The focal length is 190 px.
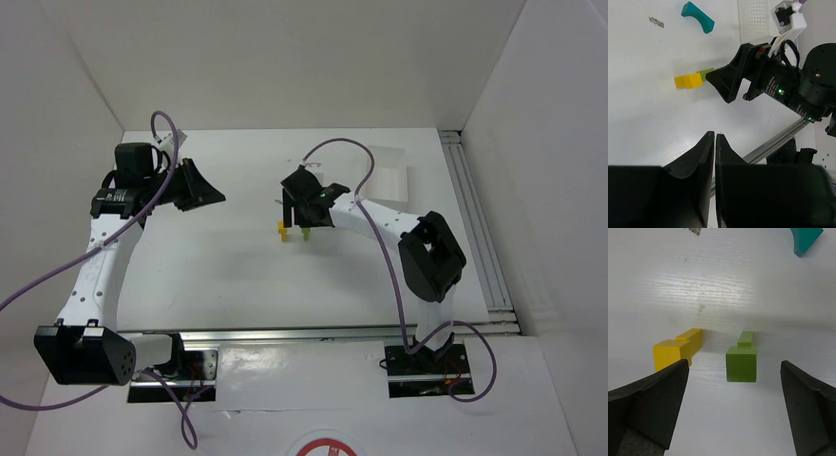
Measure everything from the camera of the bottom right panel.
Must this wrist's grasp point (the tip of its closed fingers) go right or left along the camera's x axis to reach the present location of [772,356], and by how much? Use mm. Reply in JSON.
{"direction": "right", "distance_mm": 51}

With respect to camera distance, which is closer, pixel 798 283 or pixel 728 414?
pixel 798 283

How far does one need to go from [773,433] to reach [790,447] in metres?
0.032

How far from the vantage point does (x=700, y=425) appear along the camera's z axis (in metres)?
0.265

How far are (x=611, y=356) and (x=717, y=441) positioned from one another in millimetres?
187

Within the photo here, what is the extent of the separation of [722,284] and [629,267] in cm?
11.3

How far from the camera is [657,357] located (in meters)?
0.165

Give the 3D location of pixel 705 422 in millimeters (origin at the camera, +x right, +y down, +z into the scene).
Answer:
(-22, 111, 261)

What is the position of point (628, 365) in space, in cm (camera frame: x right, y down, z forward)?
(-12.5, 3.2, 26.3)

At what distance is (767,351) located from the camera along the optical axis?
21.9 cm

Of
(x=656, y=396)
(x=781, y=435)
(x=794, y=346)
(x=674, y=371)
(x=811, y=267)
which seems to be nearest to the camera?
(x=656, y=396)

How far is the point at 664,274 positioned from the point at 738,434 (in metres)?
0.227

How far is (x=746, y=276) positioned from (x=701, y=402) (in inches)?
6.77

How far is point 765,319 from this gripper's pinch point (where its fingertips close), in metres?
0.085

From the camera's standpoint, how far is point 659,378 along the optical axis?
0.346 feet

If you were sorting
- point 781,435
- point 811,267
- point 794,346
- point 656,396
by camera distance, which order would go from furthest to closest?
point 781,435 > point 794,346 > point 811,267 > point 656,396

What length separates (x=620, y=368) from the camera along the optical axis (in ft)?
0.875

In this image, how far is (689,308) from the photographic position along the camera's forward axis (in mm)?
225

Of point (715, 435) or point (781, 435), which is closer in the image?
point (781, 435)

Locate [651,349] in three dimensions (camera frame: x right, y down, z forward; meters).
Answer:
(-0.089, 0.010, 0.249)

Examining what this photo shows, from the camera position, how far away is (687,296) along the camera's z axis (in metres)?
0.222

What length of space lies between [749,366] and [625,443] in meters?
0.096

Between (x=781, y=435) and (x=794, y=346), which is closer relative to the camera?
(x=794, y=346)

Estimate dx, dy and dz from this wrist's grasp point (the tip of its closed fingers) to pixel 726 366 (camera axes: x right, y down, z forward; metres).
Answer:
(-0.005, 0.002, 0.004)

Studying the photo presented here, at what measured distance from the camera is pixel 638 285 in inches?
9.09

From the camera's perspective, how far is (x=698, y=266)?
0.691 feet

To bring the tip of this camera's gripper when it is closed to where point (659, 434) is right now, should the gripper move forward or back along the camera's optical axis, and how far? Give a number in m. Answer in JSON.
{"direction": "back", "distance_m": 0.044}
